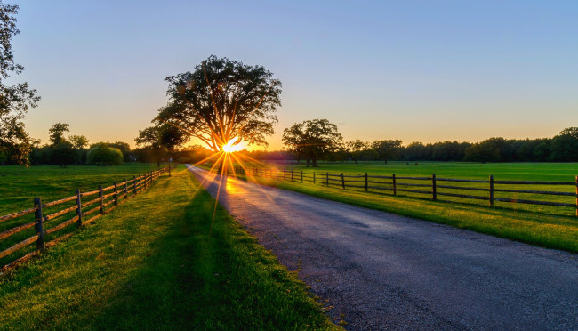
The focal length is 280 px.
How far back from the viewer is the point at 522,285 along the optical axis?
15.0 feet

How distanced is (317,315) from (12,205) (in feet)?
70.5

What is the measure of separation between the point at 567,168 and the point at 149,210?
7513cm

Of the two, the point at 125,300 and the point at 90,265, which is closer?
the point at 125,300

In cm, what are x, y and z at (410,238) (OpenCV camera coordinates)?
(325, 196, 745)

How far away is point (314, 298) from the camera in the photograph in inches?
167

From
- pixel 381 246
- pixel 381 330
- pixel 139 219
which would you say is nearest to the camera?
pixel 381 330

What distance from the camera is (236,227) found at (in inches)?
359

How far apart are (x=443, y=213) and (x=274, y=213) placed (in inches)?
260

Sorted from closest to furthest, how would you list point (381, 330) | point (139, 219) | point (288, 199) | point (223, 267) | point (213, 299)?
point (381, 330) < point (213, 299) < point (223, 267) < point (139, 219) < point (288, 199)

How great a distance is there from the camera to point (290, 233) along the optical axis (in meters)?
8.23

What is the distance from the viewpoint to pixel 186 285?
15.9ft

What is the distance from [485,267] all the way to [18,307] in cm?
820

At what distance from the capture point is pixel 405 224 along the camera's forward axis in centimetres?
921

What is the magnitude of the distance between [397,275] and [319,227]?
401 cm

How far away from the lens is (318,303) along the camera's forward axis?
161 inches

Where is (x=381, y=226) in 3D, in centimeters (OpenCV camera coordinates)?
(298, 196, 895)

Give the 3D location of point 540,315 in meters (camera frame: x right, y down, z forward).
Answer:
(3.29, 1.96, 3.65)

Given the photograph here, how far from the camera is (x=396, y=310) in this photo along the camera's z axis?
3.84 m

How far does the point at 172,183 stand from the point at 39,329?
26.7m

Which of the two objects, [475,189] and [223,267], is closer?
[223,267]

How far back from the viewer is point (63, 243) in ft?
26.8

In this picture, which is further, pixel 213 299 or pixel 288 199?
pixel 288 199
